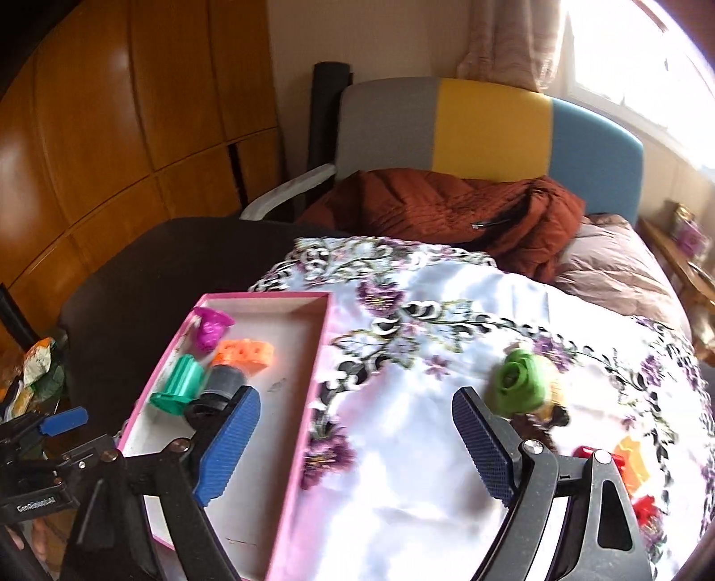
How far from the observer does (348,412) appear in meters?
0.24

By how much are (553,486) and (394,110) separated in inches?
39.58

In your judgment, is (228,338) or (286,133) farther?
(286,133)

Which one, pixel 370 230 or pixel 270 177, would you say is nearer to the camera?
pixel 370 230

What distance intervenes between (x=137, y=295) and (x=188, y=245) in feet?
0.57

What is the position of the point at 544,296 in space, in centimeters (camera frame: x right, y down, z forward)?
(27.2, -2.3, 33.0)

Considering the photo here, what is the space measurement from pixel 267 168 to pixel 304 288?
1157 millimetres

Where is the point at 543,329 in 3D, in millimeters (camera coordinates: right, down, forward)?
(236, 21, 288)

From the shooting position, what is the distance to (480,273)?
1.223 feet

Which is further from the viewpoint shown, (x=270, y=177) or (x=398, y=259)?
(x=270, y=177)

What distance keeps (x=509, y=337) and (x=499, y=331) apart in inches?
0.56

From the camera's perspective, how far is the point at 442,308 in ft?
1.06

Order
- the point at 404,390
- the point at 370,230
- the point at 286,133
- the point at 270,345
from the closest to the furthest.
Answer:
the point at 404,390 → the point at 270,345 → the point at 370,230 → the point at 286,133

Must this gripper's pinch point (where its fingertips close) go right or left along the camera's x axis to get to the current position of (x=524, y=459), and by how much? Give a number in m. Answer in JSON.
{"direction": "right", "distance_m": 0.049}

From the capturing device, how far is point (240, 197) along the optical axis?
1.14 meters

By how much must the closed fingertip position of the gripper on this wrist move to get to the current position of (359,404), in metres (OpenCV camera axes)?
(0.002, 0.048, 0.113)

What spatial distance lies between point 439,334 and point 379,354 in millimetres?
70

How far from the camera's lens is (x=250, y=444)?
0.21 meters

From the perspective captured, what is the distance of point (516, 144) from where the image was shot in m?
0.61

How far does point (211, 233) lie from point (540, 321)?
2.178ft

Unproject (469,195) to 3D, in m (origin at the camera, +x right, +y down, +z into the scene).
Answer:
(0.297, -0.306, 0.628)

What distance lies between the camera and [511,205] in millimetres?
543

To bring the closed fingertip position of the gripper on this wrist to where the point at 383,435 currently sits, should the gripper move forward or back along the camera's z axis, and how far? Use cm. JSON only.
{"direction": "forward", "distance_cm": 8.8}

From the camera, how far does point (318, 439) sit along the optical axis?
0.22 meters

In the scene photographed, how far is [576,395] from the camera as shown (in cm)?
22.0

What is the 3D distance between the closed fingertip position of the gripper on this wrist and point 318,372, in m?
0.12

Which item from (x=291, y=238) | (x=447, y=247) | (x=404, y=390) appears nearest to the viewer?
(x=404, y=390)
